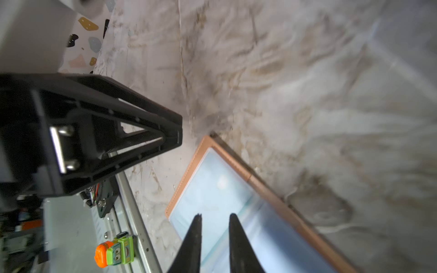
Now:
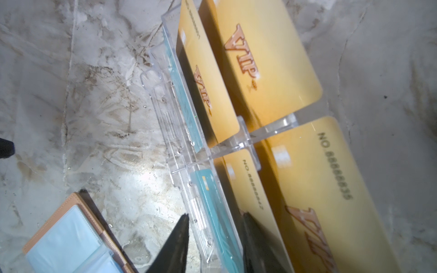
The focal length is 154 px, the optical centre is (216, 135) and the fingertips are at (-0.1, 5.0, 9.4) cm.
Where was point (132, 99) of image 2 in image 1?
[251, 3]
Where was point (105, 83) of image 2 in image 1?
[216, 11]
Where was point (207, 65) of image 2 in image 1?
out of view
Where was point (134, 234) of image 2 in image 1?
[302, 174]
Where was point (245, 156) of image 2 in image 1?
out of view
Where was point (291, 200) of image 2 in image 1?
out of view
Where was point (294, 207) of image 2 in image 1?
out of view
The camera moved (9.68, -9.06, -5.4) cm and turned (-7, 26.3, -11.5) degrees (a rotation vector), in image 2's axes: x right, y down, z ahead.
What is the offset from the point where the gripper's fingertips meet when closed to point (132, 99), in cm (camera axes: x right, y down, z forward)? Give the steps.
Same point in image 1: (251, 3)
Lens distortion: small
With the camera's turn undone = (251, 3) rotated by (7, -26.3, 11.5) degrees = (209, -24)
Shift in y = -24 - 99 = -123 px
Pixels from centre = -24 - 135 = -159 px
Depth = (focal length · move down - pixels from centre · move ahead) / shift = (154 · (-9.06) - (-159) · (-5.4)) / (-123) = (-1395.24 - 858.6) / (-123) = -2253.84 / (-123) = 18.3 cm
Right of the camera ≈ -10.0 cm
Down from the camera ≈ -4.0 cm
From the fingertips = (right, down, depth) - fingertips = (-10.0, -4.0, 18.3) - (-0.1, 5.0, 9.4) = (-9.9, -9.0, 8.9) cm
Between the fingers? no
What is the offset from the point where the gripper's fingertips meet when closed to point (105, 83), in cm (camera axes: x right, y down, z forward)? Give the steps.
Same point in image 1: (216, 11)
Lens distortion: small
With the camera's turn undone = (216, 11) rotated by (7, -26.3, 11.5) degrees = (170, -40)
Shift in y = -40 - 83 = -123 px
Pixels from centre = -40 - 135 = -175 px
Depth = (focal length · move down - pixels from centre · move ahead) / shift = (154 · (-9.06) - (-175) · (-5.4)) / (-123) = (-1395.24 - 945) / (-123) = -2340.24 / (-123) = 19.0 cm
Right of the camera ≈ -13.7 cm
Down from the camera ≈ -6.1 cm
From the fingertips = (right, down, depth) - fingertips = (-13.7, -6.1, 19.0) - (-0.1, 5.0, 9.4) = (-13.6, -11.1, 9.6) cm
Between the fingers? no
